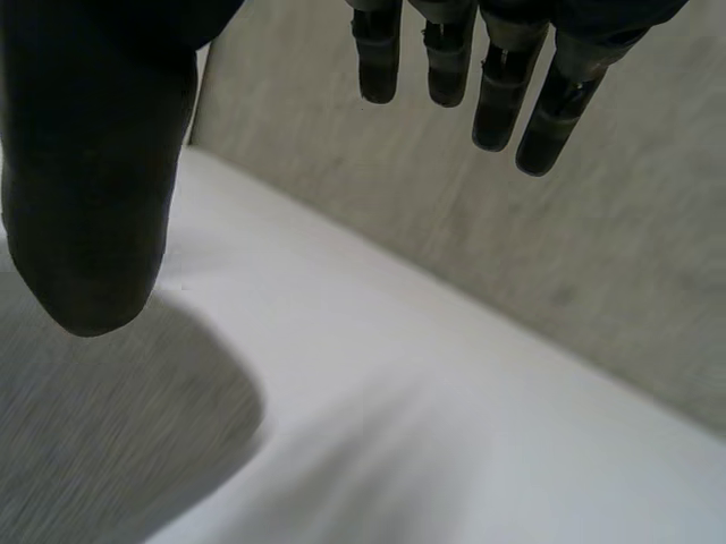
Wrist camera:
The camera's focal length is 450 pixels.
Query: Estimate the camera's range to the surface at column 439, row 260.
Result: 73.5 cm.
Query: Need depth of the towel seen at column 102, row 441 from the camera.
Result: 29.8 cm.
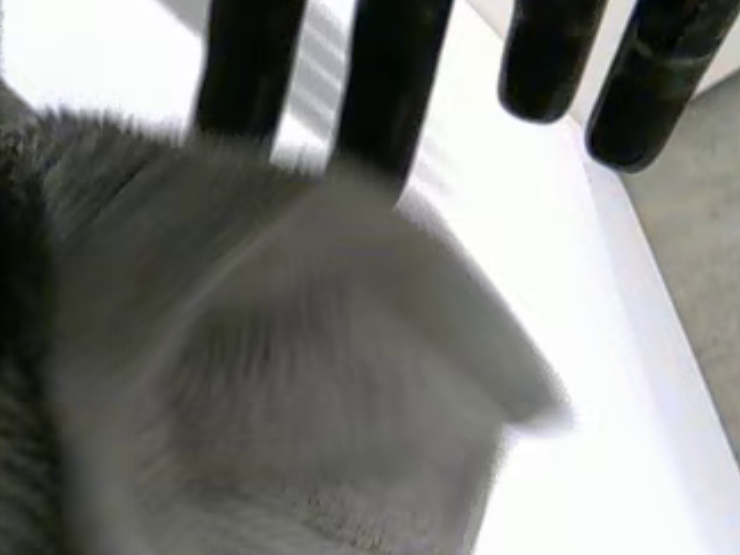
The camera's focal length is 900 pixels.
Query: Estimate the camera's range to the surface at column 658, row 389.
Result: 61.5 cm.
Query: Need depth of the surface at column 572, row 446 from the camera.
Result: 46.3 cm.
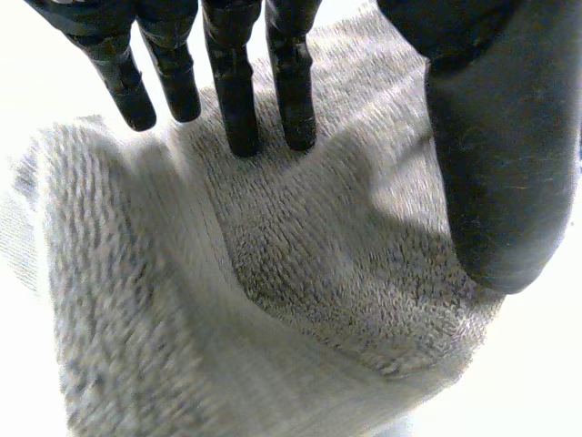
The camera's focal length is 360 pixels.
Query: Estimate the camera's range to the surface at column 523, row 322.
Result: 19.8 cm.
